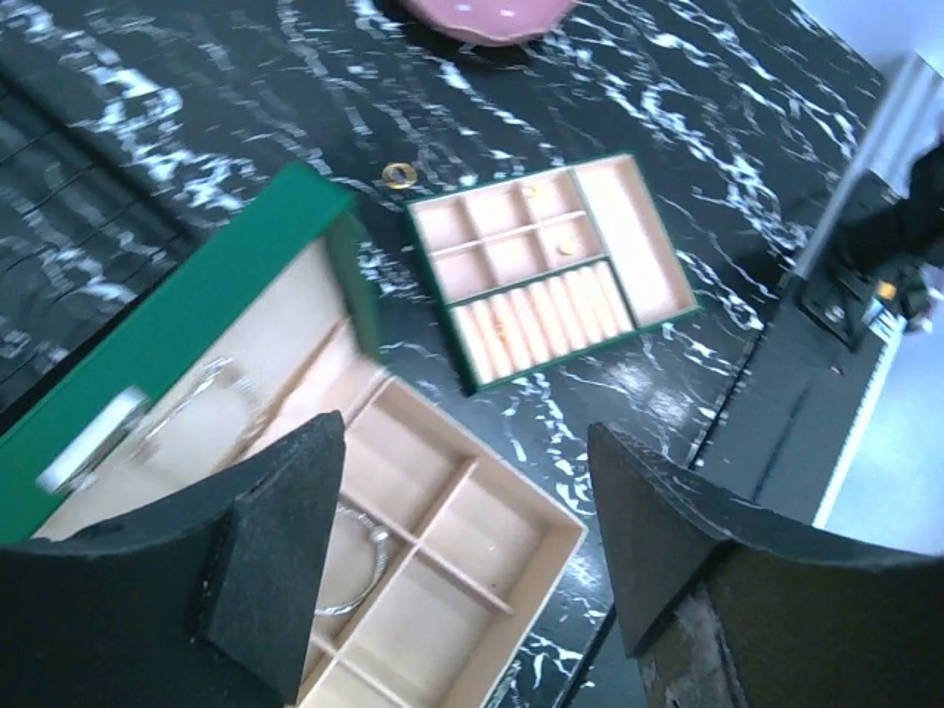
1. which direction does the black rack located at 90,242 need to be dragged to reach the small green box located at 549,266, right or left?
right
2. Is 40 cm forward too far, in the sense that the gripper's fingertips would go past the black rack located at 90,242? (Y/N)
Y
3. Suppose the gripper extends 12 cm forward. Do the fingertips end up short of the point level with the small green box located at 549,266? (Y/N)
Y
